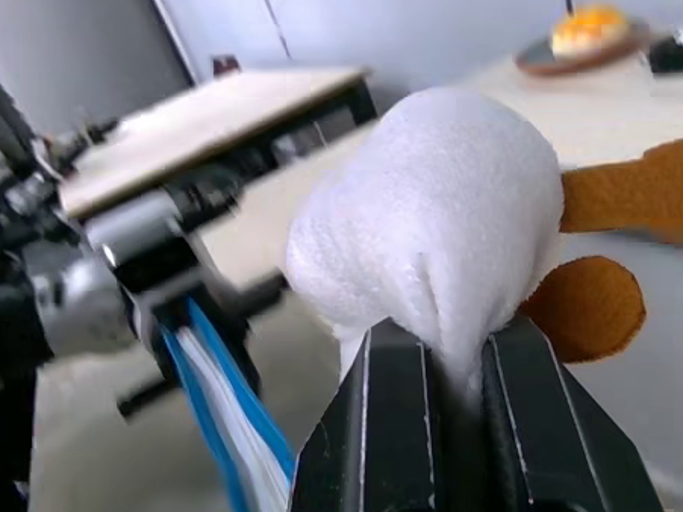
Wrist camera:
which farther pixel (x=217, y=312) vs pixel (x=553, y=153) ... Pixel (x=217, y=312)
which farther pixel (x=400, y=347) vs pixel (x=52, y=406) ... Pixel (x=52, y=406)
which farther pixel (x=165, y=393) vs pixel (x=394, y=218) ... Pixel (x=165, y=393)
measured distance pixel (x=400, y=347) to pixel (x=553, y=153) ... 4.8cm
